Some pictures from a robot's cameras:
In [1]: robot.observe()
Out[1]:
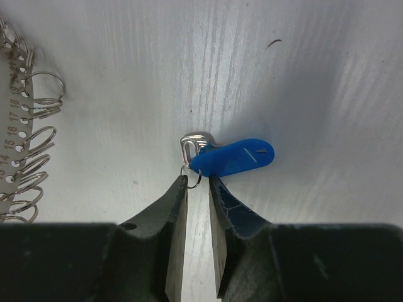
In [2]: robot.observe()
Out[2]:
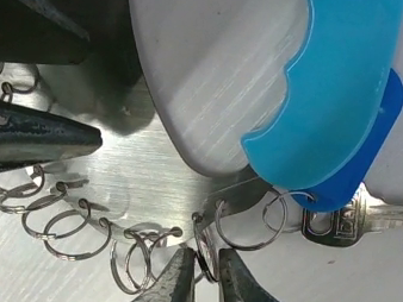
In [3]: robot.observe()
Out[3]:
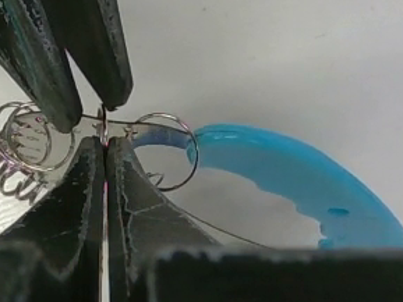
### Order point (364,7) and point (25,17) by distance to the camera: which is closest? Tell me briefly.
Point (25,17) is closer.

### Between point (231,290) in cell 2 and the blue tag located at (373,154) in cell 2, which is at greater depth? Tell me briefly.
Farther: the blue tag located at (373,154) in cell 2

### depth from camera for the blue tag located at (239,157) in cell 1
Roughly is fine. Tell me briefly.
5 inches, roughly.

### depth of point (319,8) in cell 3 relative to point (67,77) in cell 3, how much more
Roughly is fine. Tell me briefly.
Looks like 8 inches.

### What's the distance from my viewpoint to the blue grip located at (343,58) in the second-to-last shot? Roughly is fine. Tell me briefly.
About 5 inches from the camera.

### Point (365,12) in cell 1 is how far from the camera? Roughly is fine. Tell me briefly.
I'd say 4 inches.

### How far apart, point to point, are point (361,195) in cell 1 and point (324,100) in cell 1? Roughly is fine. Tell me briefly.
Estimated: 2 inches.

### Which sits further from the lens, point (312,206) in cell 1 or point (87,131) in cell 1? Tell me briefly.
Point (87,131) in cell 1.

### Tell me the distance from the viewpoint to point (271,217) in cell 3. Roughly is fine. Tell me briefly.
Depth: 12 inches.

